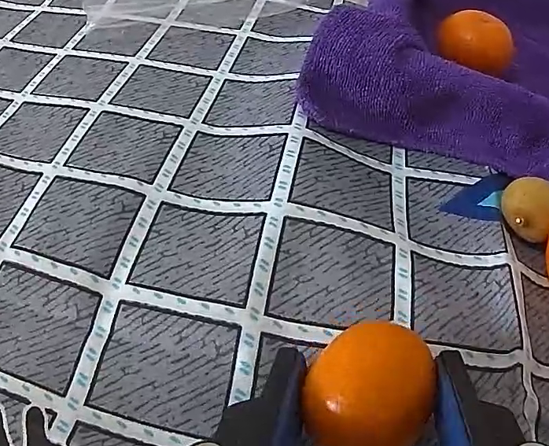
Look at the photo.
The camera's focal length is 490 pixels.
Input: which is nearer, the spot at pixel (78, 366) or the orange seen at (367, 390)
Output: The orange seen at (367, 390).
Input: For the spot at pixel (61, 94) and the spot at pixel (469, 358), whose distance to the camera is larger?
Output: The spot at pixel (61, 94).
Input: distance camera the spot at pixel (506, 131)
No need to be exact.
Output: 0.18 m.
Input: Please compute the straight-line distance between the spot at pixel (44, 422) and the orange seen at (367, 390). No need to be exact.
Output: 0.08 m.
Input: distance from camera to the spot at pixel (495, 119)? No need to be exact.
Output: 0.17 m.
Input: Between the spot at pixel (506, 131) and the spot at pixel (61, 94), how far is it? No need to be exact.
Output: 0.19 m.
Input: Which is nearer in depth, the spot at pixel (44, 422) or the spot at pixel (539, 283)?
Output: The spot at pixel (44, 422).
